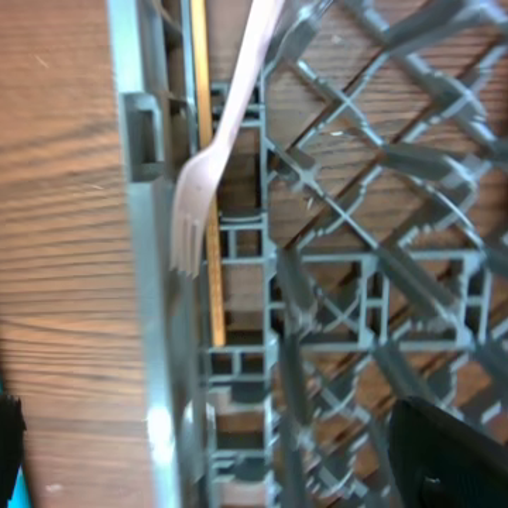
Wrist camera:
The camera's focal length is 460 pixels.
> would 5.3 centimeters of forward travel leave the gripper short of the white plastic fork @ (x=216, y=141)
Yes.
